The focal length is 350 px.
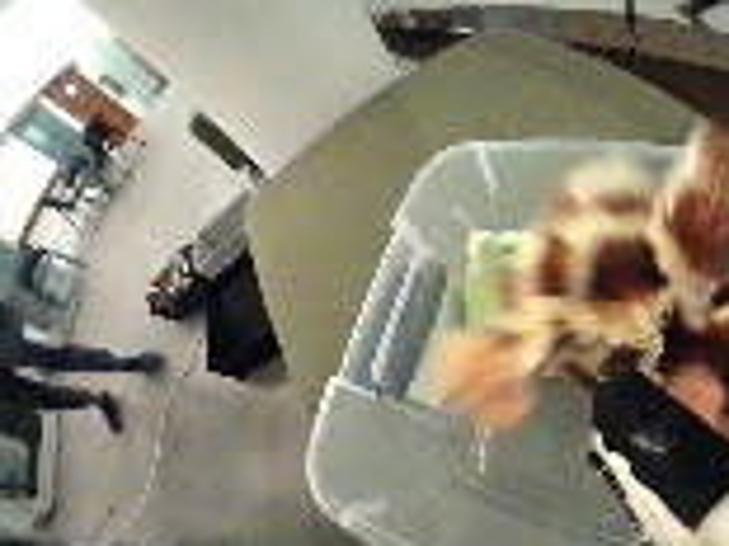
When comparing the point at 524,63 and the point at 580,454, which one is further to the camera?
the point at 524,63

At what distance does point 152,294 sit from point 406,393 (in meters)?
1.662

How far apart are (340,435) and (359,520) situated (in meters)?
0.063

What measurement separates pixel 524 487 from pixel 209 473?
4.212ft

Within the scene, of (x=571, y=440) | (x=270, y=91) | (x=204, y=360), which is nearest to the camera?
(x=571, y=440)

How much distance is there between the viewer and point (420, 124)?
656 millimetres

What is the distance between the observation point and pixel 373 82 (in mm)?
1039

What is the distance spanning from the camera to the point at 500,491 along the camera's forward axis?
0.276m

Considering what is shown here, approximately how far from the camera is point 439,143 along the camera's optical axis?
0.600 metres

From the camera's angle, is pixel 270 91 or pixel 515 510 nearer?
pixel 515 510

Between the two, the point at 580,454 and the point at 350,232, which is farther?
the point at 350,232

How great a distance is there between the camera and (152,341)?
72.59 inches

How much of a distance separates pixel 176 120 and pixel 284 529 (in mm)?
4964

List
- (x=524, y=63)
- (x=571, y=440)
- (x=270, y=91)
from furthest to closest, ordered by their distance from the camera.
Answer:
(x=270, y=91), (x=524, y=63), (x=571, y=440)

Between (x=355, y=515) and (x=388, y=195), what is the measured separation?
0.496 meters

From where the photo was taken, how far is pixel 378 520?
190mm

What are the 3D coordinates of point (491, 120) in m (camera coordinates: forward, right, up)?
(0.570, 0.199, 0.267)

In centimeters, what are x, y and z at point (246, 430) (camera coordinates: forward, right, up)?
(116.0, -43.4, -52.7)

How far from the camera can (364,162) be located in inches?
26.78

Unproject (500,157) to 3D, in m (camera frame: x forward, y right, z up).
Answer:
(0.276, 0.105, 0.098)

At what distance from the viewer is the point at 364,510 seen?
0.198m

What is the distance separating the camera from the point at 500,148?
0.271 meters

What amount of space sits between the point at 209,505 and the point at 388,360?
4.213 feet
